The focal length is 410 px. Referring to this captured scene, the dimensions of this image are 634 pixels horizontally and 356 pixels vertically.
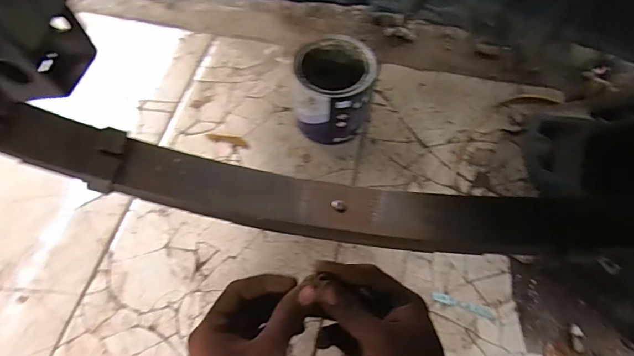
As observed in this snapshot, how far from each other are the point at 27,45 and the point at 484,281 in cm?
69.5

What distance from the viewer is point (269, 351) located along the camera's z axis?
0.951 feet

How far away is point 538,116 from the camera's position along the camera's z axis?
0.791 meters

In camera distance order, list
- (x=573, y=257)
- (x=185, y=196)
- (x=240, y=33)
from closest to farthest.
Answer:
(x=185, y=196), (x=573, y=257), (x=240, y=33)

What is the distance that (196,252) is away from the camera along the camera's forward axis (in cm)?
72.6

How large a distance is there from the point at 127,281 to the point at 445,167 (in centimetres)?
61.3

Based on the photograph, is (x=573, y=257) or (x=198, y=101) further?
(x=198, y=101)

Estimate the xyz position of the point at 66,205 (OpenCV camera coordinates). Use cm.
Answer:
(-45.4, 5.0, 74.6)

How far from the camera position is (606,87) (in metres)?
0.812

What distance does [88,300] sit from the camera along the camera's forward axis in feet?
2.239

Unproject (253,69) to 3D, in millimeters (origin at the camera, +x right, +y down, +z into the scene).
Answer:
(-140, -240, 909)

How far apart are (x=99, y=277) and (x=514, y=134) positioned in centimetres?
81.1

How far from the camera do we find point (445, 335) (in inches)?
26.09

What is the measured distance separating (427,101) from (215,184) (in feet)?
1.790

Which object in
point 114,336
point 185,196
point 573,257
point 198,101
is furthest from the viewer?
point 198,101

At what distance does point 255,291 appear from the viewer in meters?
0.326

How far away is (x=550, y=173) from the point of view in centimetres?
76.3

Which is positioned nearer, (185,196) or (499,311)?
(185,196)

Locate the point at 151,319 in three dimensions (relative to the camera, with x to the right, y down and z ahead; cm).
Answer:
(-26.9, 23.0, 67.1)

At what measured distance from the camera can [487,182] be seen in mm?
782

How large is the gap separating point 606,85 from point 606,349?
1.619 ft

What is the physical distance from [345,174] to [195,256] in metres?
0.315
